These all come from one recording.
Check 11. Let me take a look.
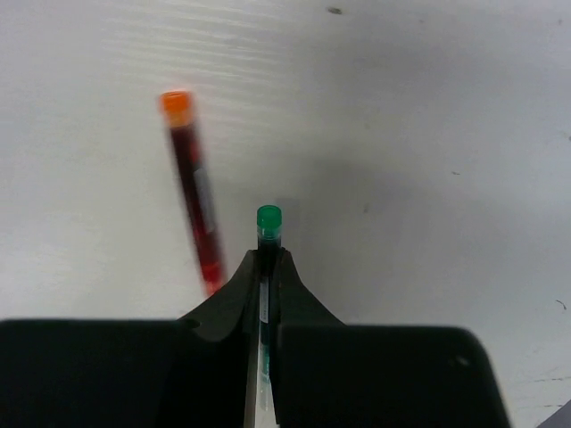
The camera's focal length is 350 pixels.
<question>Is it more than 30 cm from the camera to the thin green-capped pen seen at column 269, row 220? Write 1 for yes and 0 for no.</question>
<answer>0</answer>
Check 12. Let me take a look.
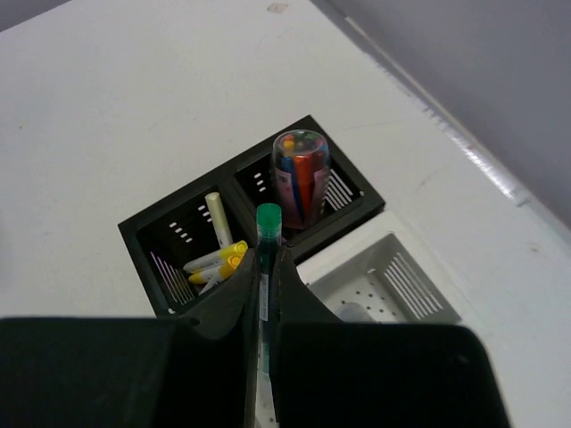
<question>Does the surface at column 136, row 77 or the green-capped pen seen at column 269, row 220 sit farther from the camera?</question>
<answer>the surface at column 136, row 77</answer>
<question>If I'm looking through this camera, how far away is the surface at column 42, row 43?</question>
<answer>59.8 cm</answer>
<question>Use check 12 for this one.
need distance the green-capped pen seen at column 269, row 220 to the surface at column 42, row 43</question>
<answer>69.6 cm</answer>
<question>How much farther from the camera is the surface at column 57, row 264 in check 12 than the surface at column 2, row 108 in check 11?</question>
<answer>28.6 cm</answer>
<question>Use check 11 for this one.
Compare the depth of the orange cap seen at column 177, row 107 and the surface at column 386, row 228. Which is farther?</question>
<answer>the surface at column 386, row 228</answer>
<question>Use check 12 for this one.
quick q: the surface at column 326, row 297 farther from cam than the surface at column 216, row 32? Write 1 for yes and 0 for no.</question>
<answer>0</answer>
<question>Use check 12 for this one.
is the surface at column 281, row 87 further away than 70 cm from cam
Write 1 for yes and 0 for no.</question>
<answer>0</answer>
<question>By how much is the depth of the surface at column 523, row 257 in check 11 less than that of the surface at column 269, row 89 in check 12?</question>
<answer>33.9 cm</answer>
